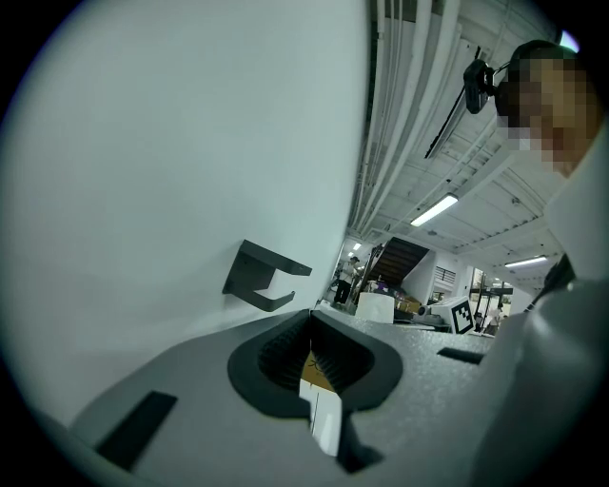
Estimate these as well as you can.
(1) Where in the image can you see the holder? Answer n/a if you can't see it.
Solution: [262, 277]
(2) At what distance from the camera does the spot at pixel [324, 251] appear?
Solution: approx. 46.3 in
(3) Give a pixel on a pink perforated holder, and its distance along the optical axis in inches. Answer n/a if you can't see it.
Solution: n/a
